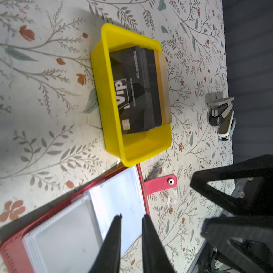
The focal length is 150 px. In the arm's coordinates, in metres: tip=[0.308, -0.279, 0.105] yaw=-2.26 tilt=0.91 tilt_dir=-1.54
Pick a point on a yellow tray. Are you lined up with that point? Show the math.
Yellow tray: pixel (101, 94)
Going straight down, the gripper lands at: (72, 194)
Offset right in the picture ≈ 0.021 m
Offset up in the picture ≈ 0.097 m
Picture right, in the arm's axes = (cos(yaw), sin(yaw)) = (cos(-2.26), sin(-2.26)) = (-0.636, -0.772)
Picture up, in the arm's axes = (-sin(yaw), cos(yaw)) = (0.772, -0.636)
Move = offset right * picture right + offset up * picture up = 0.021 * (-0.636, -0.772) + 0.097 * (0.772, -0.636) = (0.062, -0.078) m
Target = tip + move = (0.308, -0.279) + (0.062, -0.078) = (0.370, -0.357) m
Length of the move = sqrt(0.062^2 + (-0.078)^2) = 0.100 m
Lined up (within 0.02 m)? 0.100 >= 0.02, so no
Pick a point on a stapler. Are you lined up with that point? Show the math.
Stapler: pixel (222, 118)
Going straight down, the gripper lands at: (72, 194)
Offset right in the picture ≈ 0.396 m
Offset up in the picture ≈ 0.120 m
Picture right, in the arm's axes = (cos(yaw), sin(yaw)) = (cos(-2.26), sin(-2.26)) = (-0.636, -0.772)
Picture up, in the arm's axes = (-sin(yaw), cos(yaw)) = (0.772, -0.636)
Move = offset right * picture right + offset up * picture up = 0.396 * (-0.636, -0.772) + 0.120 * (0.772, -0.636) = (-0.159, -0.382) m
Target = tip + move = (0.308, -0.279) + (-0.159, -0.382) = (0.149, -0.661) m
Length of the move = sqrt((-0.159)^2 + (-0.382)^2) = 0.414 m
Lined up (within 0.02 m)? 0.414 >= 0.02, so no
